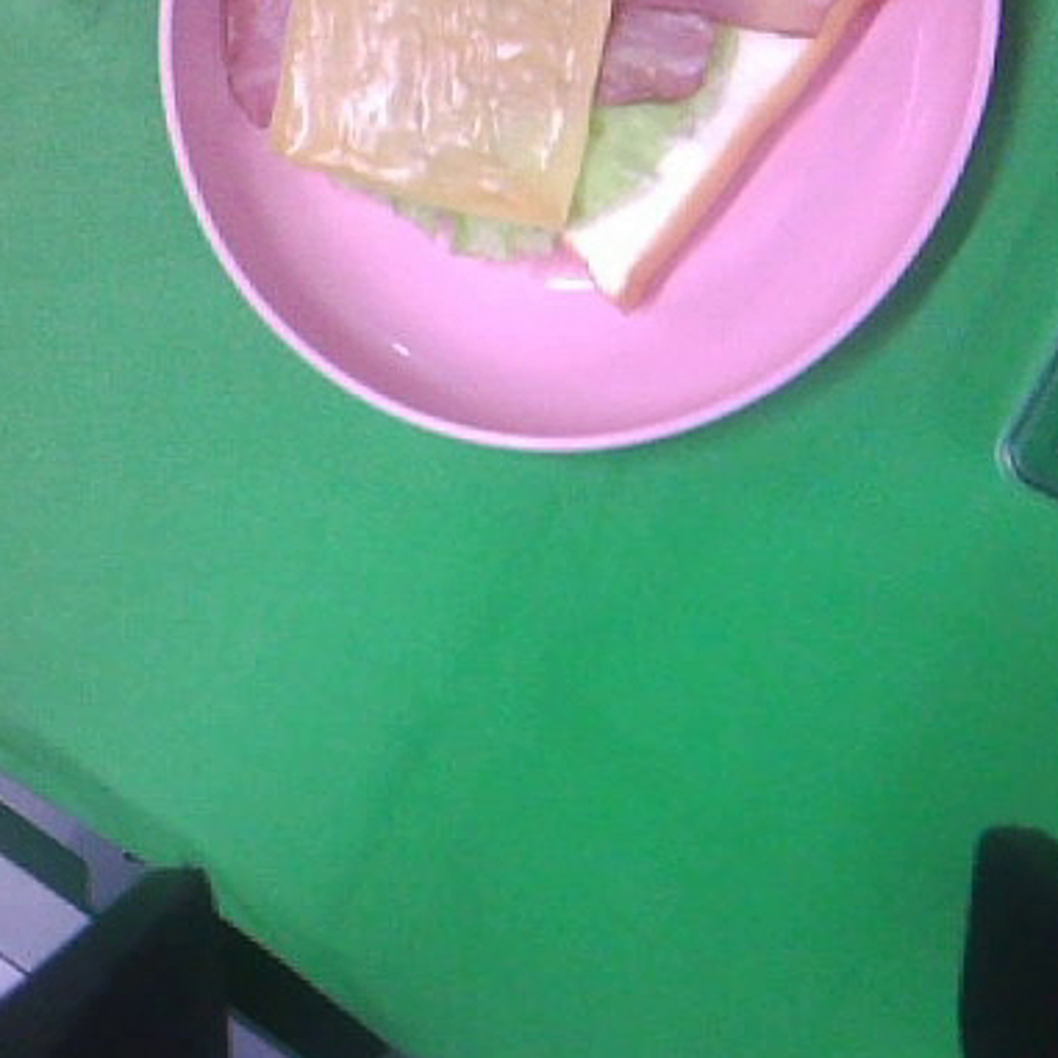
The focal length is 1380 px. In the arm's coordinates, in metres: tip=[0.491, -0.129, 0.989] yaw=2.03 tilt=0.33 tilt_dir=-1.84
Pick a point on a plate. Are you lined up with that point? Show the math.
Plate: pixel (495, 354)
Spot straight below the gripper: (782, 574)
Gap right in the image ≈ -0.077 m
Gap up in the image ≈ 0.056 m
Image right, in the arm's axes = (cos(yaw), sin(yaw)) = (cos(2.03), sin(2.03)) = (-0.443, 0.896)
Image up, in the arm's axes = (-sin(yaw), cos(yaw)) = (-0.896, -0.443)
Move = gap right × image right + gap up × image up = -0.077 × (-0.443, 0.896) + 0.056 × (-0.896, -0.443) = (-0.016, -0.094) m
Goal = tip + move = (0.491, -0.129) + (-0.016, -0.094) = (0.475, -0.223) m
Distance to move = √((-0.016)² + (-0.094)²) = 0.095 m
Lined up (within 0.02 m)? 0.095 ≥ 0.02, so no
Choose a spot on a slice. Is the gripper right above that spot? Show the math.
Slice: pixel (631, 237)
Spot straight below the gripper: (782, 574)
Gap right in the image ≈ -0.038 m
Gap up in the image ≈ 0.083 m
Image right, in the arm's axes = (cos(yaw), sin(yaw)) = (cos(2.03), sin(2.03)) = (-0.443, 0.896)
Image up, in the arm's axes = (-sin(yaw), cos(yaw)) = (-0.896, -0.443)
Move = gap right × image right + gap up × image up = -0.038 × (-0.443, 0.896) + 0.083 × (-0.896, -0.443) = (-0.058, -0.071) m
Goal = tip + move = (0.491, -0.129) + (-0.058, -0.071) = (0.433, -0.200) m
Distance to move = √((-0.058)² + (-0.071)²) = 0.092 m
Lined up (within 0.02 m)? 0.092 ≥ 0.02, so no
